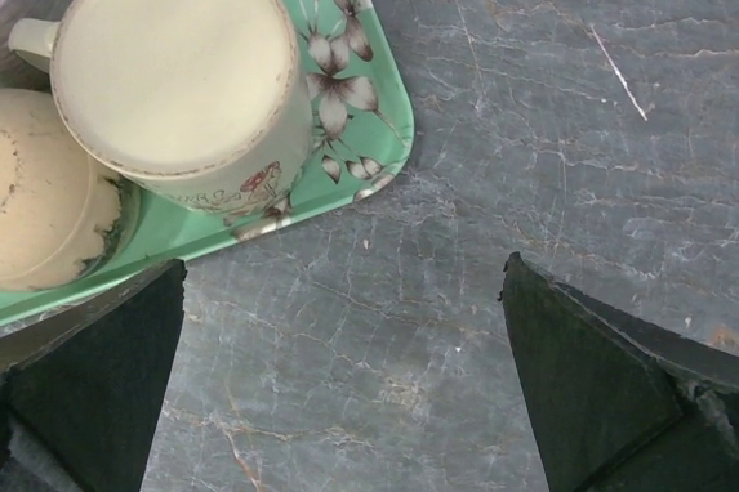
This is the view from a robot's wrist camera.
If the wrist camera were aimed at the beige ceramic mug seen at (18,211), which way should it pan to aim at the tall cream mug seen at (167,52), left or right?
right
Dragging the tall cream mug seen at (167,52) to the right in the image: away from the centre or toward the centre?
toward the centre
